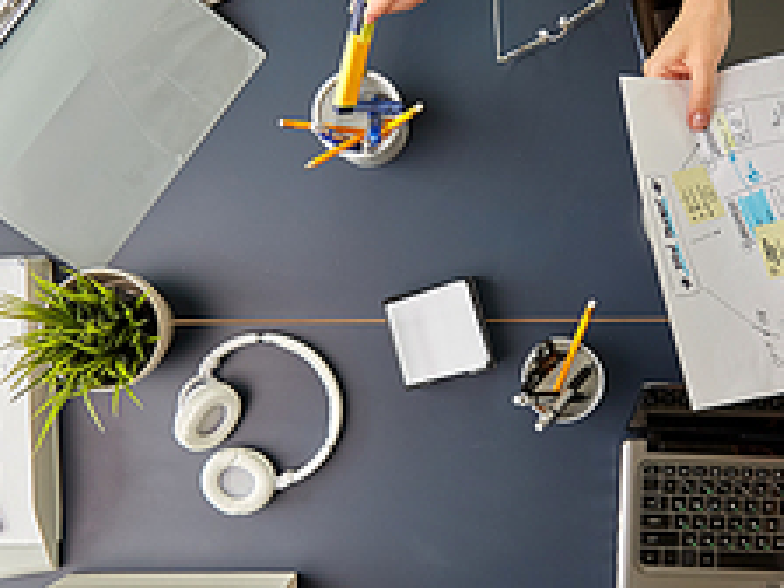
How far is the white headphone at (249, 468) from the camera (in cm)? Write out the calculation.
Edges: (257, 331), (255, 513)
Physical size across the line of sight ≈ 24.2 cm
Size in the image = √((257 − 255)² + (513 − 331)²) = 182 px
Focal length ≈ 870 px
Depth = focal length × physical size / size in the image = 870 × 24.2 / 182 = 115.7 cm
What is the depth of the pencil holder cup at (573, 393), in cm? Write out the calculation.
Edges: (513, 396), (604, 396)
Physical size across the line of sight ≈ 11.9 cm
Size in the image = 604 − 513 = 91 px
Depth = focal length × physical size / size in the image = 870 × 11.9 / 91 = 113.8 cm
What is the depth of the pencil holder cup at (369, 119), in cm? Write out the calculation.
Edges: (310, 110), (421, 110)
Physical size across the line of sight ≈ 14.4 cm
Size in the image = 421 − 310 = 111 px
Depth = focal length × physical size / size in the image = 870 × 14.4 / 111 = 112.9 cm
